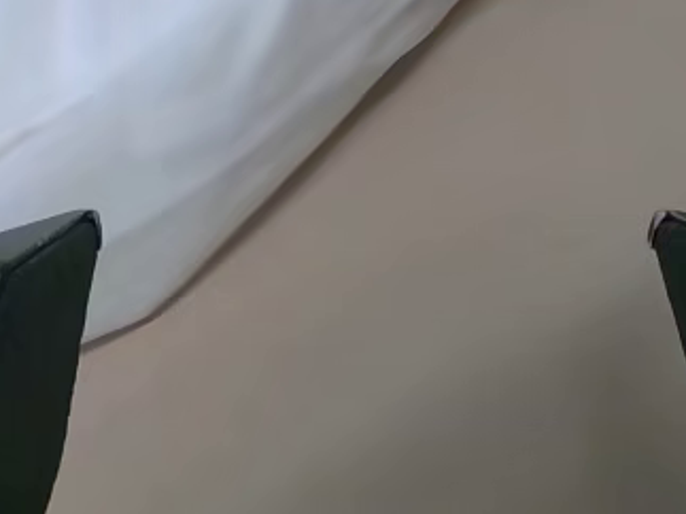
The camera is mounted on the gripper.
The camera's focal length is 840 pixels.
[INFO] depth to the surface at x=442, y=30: 18.1 cm
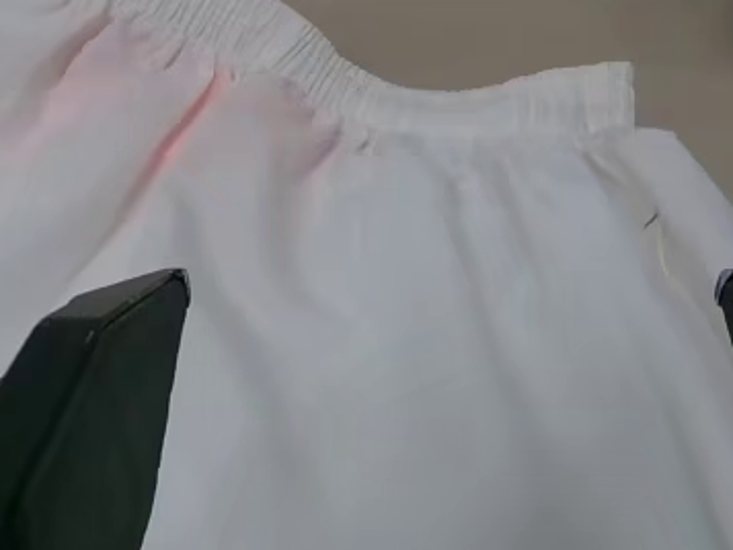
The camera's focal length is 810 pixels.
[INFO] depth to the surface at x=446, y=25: 34.9 cm
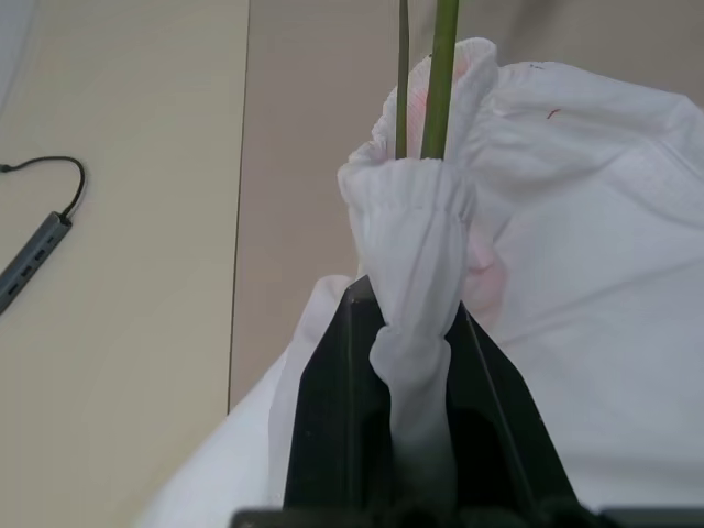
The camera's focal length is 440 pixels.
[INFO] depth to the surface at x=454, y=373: 6.2 cm
